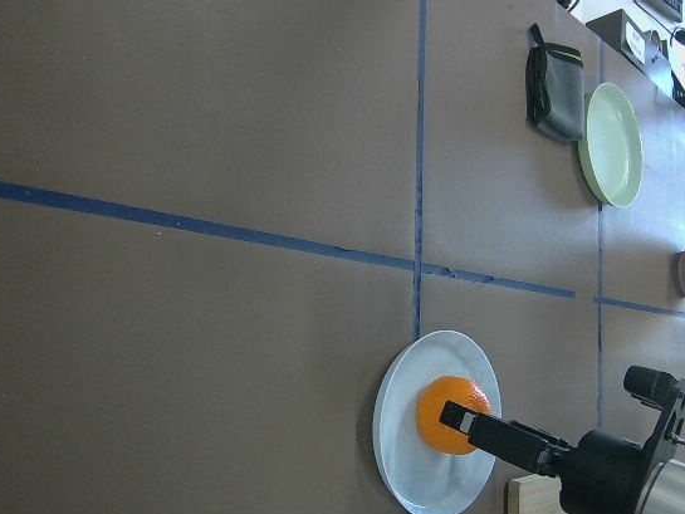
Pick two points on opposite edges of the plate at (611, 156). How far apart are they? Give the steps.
Real size ≈ 17.9 cm
Edge pixels: (609, 83), (609, 202)
Apparent size = 202 - 83 = 119 px
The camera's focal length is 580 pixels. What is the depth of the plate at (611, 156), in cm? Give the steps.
Depth = focal length * real size / apparent size = 580 * 17.9 / 119 = 87.2 cm
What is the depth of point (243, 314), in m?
0.450
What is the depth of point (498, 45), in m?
0.700
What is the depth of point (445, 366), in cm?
60.4
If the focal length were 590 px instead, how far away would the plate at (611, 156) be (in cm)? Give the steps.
Depth = focal length * real size / apparent size = 590 * 17.9 / 119 = 88.7 cm
